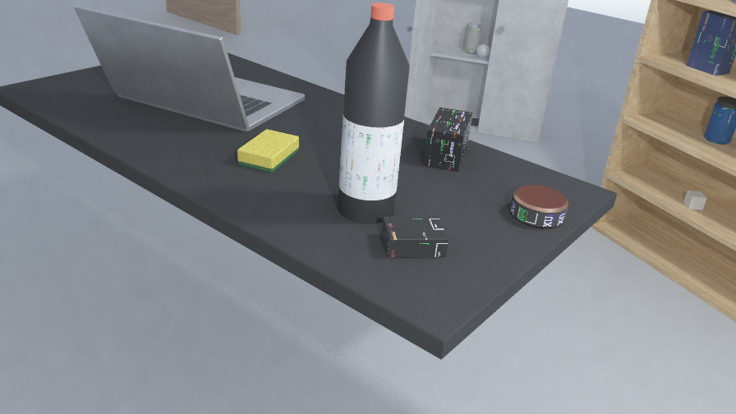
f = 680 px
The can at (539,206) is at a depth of 1.023 meters.
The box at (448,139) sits 1.165 meters from the camera.
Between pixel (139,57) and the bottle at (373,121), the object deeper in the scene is pixel (139,57).
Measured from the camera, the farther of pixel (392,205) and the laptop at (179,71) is the laptop at (179,71).
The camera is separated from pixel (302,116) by 1.362 meters.
